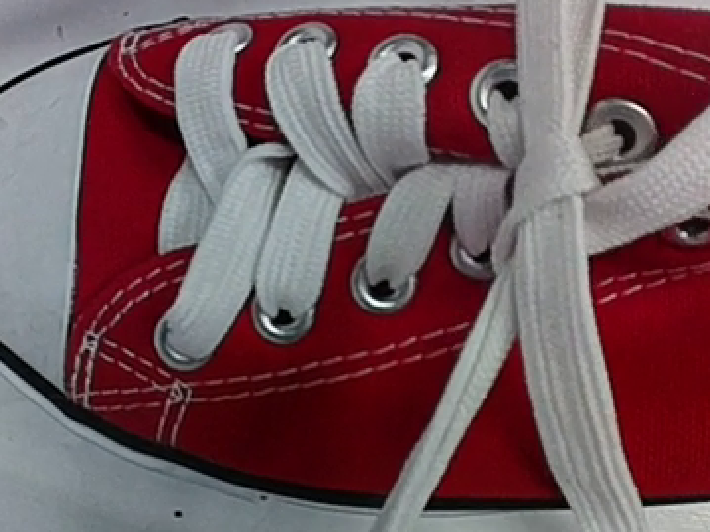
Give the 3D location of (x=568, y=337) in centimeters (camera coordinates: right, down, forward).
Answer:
(2.5, 0.8, 7.5)

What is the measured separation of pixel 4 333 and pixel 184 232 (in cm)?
4.2

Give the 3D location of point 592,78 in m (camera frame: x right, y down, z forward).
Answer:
(0.030, -0.024, 0.079)

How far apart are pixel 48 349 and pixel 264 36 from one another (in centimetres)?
6.5

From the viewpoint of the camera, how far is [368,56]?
93 millimetres

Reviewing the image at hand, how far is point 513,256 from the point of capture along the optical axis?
79 mm

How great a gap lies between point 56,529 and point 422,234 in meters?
0.12

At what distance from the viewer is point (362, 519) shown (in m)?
0.12

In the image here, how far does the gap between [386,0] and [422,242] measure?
86mm

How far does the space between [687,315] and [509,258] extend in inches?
1.21

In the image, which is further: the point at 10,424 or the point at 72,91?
the point at 10,424

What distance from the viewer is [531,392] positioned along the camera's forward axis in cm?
7.9

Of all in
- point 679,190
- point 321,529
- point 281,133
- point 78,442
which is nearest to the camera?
point 679,190

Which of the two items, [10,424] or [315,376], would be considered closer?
[315,376]

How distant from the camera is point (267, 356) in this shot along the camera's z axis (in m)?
0.10

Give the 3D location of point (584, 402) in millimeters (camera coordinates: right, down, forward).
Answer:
(28, 16, 77)

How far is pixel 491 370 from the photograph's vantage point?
81 mm

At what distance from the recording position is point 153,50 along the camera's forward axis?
109mm

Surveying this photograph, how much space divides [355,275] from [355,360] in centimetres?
1.3

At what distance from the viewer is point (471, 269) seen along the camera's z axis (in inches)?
3.83

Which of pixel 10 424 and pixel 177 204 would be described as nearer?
pixel 177 204

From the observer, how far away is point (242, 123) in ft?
0.33

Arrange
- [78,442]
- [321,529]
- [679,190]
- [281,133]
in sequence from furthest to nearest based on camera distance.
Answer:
1. [78,442]
2. [321,529]
3. [281,133]
4. [679,190]
